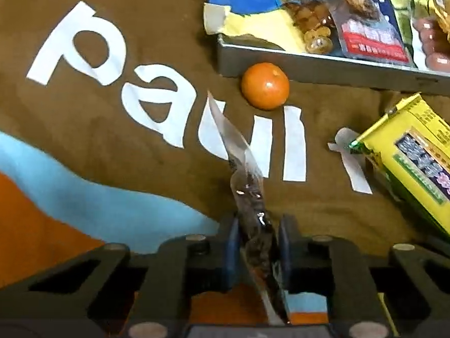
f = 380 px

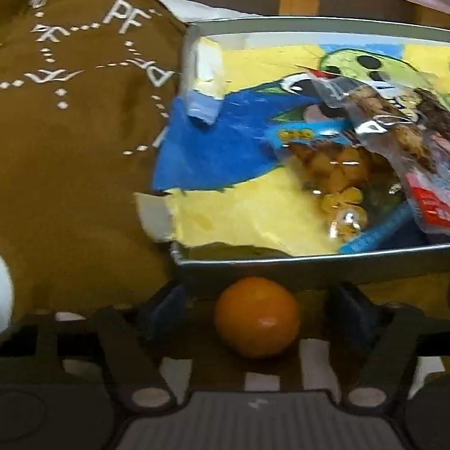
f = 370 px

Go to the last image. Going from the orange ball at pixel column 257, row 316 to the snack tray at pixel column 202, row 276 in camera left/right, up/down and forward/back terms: 21 millimetres left, 12 millimetres up and 12 millimetres forward.
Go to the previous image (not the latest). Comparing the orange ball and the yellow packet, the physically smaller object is the orange ball.
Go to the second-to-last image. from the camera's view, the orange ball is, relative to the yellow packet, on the left.
